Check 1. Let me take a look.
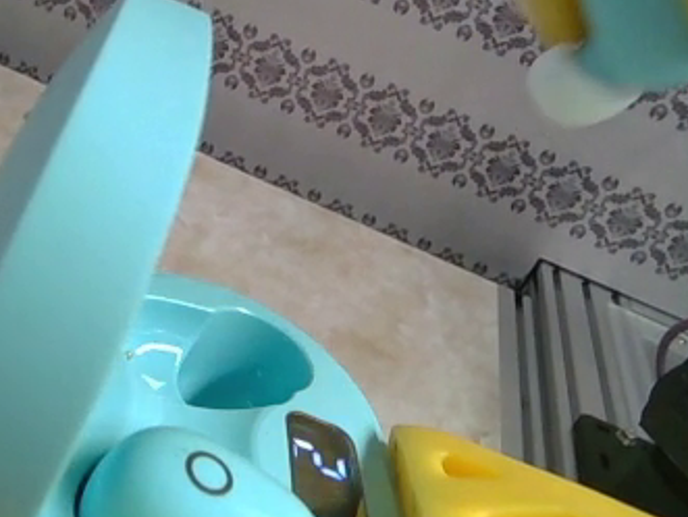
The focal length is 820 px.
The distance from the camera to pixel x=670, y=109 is 74.3 cm.
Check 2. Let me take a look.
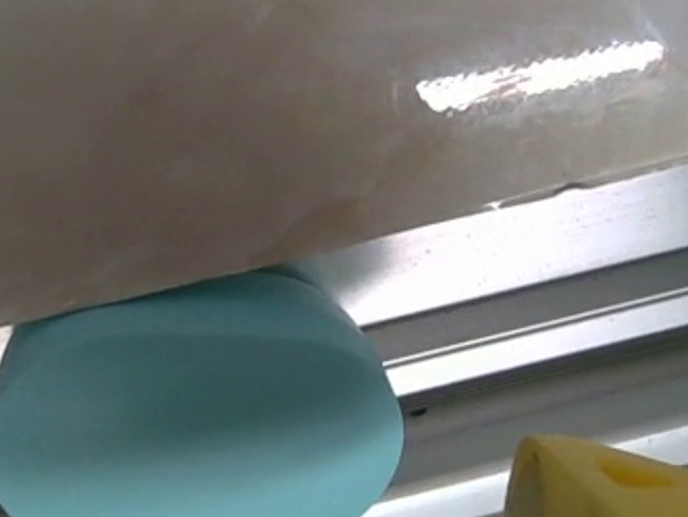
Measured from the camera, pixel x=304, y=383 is 11.5 cm away.
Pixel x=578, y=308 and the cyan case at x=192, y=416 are 6.4 cm apart.
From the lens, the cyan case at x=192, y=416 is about 11.3 cm away.
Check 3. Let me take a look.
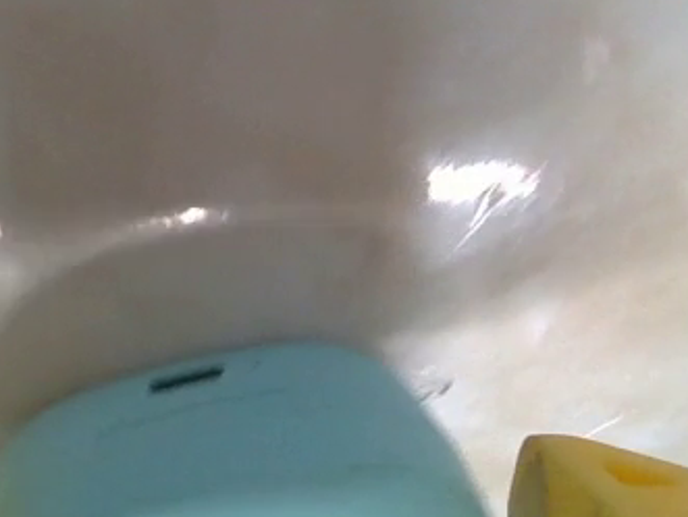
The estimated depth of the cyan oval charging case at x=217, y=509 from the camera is 8.0 cm.
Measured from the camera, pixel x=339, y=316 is 10.6 cm away.
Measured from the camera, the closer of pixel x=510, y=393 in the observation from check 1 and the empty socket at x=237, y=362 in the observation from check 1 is the empty socket at x=237, y=362 in the observation from check 1.
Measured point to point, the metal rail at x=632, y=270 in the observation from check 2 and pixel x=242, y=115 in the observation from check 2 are 7.0 cm apart.
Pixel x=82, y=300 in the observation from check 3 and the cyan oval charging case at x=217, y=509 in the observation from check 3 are 2.9 cm apart.
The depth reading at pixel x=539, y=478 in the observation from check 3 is 9.3 cm.
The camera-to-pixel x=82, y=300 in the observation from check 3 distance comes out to 9.2 cm.
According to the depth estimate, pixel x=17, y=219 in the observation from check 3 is 8.3 cm from the camera.
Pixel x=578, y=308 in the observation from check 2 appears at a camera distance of 13.8 cm.
